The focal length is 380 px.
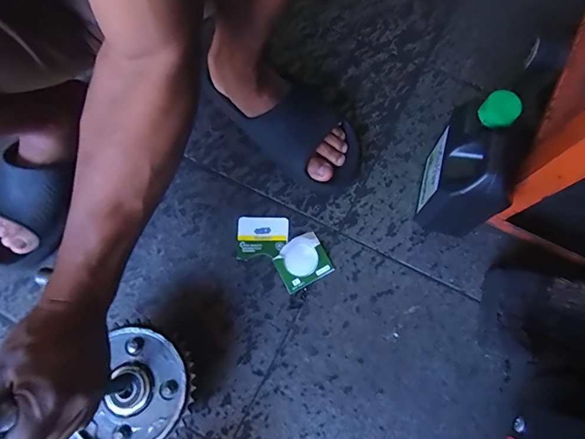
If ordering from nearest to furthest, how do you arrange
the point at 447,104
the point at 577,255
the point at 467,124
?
the point at 467,124 < the point at 577,255 < the point at 447,104

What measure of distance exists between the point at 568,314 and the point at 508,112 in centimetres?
26.5

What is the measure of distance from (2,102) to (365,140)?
0.420 meters

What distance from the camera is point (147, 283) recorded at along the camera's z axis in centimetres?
51.8

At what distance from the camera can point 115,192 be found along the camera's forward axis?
330 mm

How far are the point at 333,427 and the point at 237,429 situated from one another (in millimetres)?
115

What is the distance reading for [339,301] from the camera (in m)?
0.489

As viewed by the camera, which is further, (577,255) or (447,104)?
(447,104)

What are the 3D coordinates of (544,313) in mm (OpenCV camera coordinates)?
(306, 114, 438)

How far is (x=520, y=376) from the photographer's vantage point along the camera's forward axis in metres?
0.437

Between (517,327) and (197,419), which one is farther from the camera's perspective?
(197,419)

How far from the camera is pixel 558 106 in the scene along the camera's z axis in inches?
15.02

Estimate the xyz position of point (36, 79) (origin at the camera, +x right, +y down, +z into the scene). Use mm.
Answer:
(-250, -137, 391)

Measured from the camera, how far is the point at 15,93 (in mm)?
383

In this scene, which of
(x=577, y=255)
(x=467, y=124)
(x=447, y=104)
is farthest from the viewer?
(x=447, y=104)

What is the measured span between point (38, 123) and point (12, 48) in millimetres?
129

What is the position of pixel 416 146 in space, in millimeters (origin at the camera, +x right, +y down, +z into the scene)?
(181, -106, 538)

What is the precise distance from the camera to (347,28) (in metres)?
0.604

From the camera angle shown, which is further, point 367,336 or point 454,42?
point 454,42

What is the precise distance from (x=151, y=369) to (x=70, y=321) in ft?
0.444

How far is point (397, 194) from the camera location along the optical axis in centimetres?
51.9

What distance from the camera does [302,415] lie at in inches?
17.98

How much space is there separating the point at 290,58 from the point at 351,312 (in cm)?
40.2
